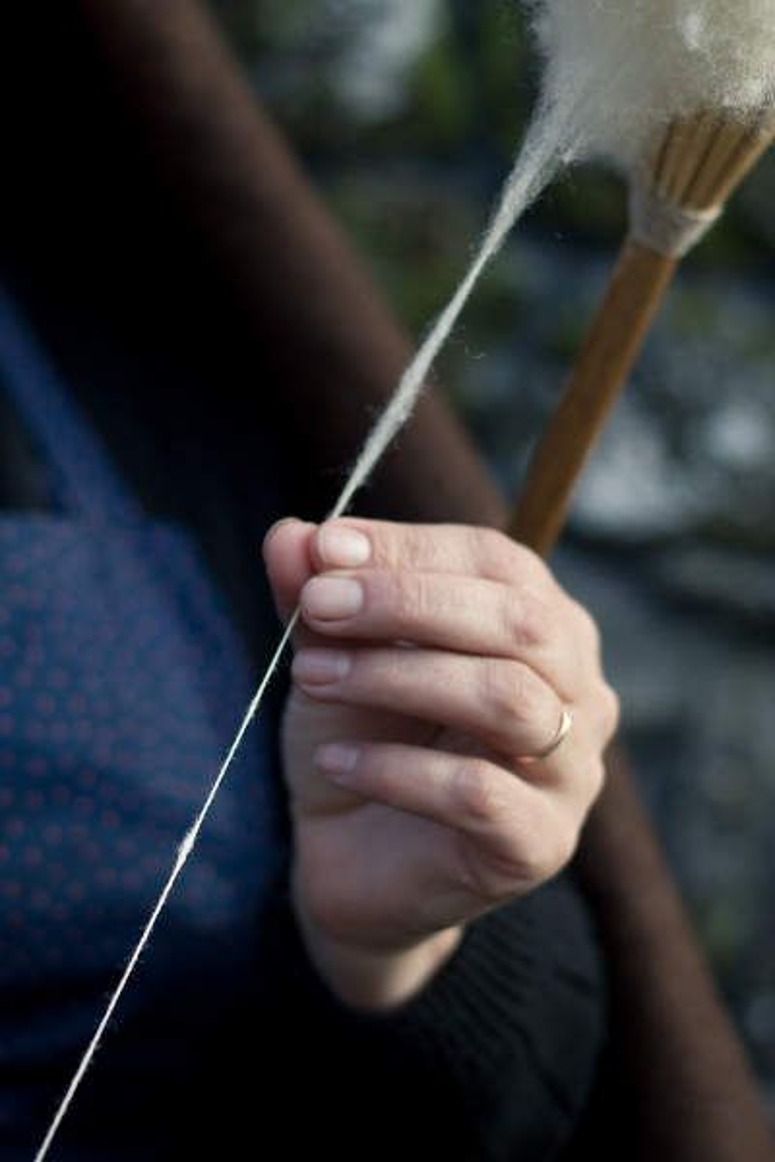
Depth of the wooden shaft located at (591, 396) from the viewer in cm? Round it. Digits only. 68
Along the viewing direction, how far away is the white yarn strand located at (163, 897) in cm? Round it. Digits only. 61
Tell me if the wooden shaft located at (591, 396) would slide into a 3.6 cm opening without touching the sides. Yes
